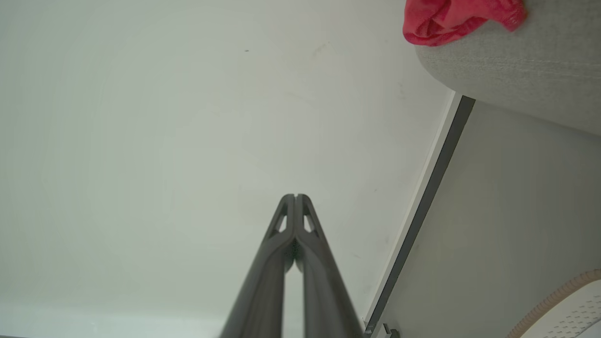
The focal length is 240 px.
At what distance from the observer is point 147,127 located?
0.602 meters

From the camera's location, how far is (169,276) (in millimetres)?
812

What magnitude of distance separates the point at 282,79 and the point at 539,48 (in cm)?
47.6

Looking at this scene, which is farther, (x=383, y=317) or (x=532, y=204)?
(x=383, y=317)

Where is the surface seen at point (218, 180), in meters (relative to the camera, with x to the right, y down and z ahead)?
(-0.236, 0.035, 0.671)

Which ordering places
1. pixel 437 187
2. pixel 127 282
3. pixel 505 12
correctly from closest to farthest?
pixel 505 12 → pixel 437 187 → pixel 127 282

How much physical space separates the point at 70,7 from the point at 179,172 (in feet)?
1.387

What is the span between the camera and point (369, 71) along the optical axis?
572 mm

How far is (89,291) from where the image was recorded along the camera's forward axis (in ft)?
2.727

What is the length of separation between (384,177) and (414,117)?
179 millimetres

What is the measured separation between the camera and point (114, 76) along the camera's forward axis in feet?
1.801

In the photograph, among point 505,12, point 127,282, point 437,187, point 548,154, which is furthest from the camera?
point 127,282

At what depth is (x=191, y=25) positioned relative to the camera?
518 mm

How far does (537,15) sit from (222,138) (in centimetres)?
59.3

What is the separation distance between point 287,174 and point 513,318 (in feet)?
1.993

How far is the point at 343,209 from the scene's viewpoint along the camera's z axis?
0.725 m

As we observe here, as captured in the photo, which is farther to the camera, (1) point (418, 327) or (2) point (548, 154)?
(1) point (418, 327)

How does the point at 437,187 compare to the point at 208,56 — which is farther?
the point at 437,187

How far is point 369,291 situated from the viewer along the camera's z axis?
87.8 centimetres

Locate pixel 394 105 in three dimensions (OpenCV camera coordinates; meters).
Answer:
(0.235, -0.158, 0.606)

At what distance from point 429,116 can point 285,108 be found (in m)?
0.374

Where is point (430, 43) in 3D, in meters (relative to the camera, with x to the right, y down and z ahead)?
(0.148, -0.143, 0.275)

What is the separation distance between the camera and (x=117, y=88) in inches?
22.08
